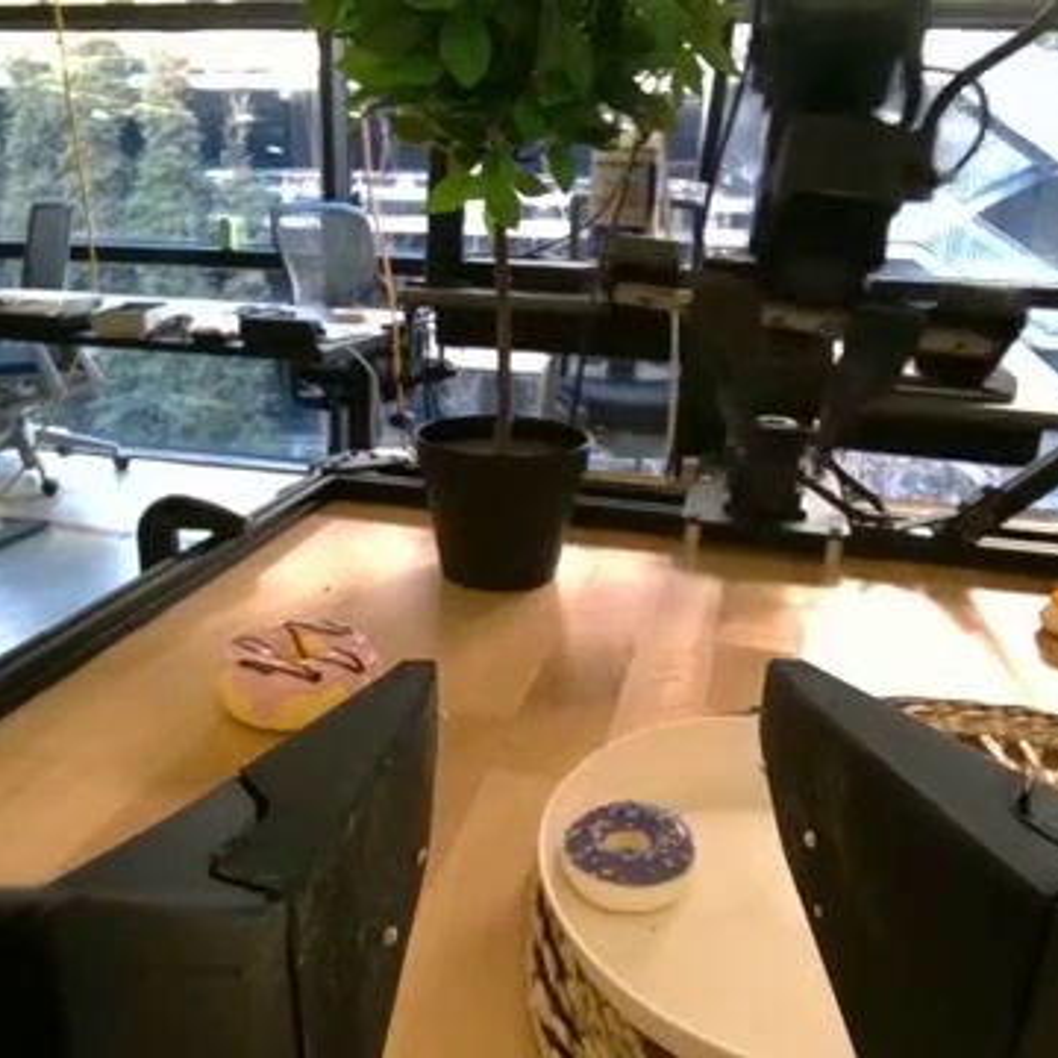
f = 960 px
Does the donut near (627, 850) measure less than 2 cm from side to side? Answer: No
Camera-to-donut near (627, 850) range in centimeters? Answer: 32.4
